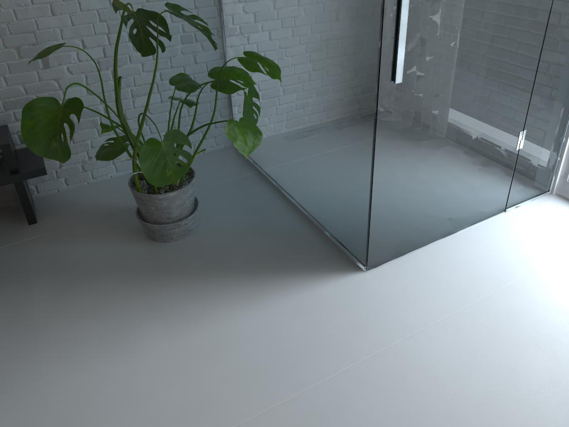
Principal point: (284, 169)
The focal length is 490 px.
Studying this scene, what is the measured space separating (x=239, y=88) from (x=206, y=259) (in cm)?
77

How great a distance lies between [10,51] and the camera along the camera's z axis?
2.33 meters

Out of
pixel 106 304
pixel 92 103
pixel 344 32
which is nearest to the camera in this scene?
pixel 344 32

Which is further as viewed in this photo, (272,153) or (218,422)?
(272,153)

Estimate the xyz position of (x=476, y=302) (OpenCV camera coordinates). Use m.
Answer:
(0.74, 0.52, 1.90)

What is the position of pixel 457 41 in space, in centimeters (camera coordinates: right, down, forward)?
(62, -46, 176)

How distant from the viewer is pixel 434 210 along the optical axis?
213 centimetres

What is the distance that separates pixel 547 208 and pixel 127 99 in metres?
2.26

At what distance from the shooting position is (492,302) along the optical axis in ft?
6.25

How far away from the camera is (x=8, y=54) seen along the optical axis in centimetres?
233

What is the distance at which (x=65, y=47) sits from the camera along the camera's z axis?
2.44 m

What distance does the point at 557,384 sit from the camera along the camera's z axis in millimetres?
1585

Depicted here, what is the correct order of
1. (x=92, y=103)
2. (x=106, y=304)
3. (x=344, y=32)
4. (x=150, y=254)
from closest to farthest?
1. (x=344, y=32)
2. (x=106, y=304)
3. (x=150, y=254)
4. (x=92, y=103)

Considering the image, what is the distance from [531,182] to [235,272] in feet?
4.96

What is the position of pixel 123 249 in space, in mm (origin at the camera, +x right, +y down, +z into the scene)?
(-742, 370, 2265)

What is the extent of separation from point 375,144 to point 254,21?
1010 millimetres

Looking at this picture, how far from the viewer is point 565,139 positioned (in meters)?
2.39

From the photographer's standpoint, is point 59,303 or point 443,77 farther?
point 59,303

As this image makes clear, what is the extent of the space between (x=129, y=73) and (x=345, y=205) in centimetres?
140

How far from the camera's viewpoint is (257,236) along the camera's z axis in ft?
7.61

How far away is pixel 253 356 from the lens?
1723 mm

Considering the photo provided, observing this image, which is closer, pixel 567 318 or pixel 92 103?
pixel 567 318

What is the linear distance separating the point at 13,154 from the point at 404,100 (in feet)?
5.85
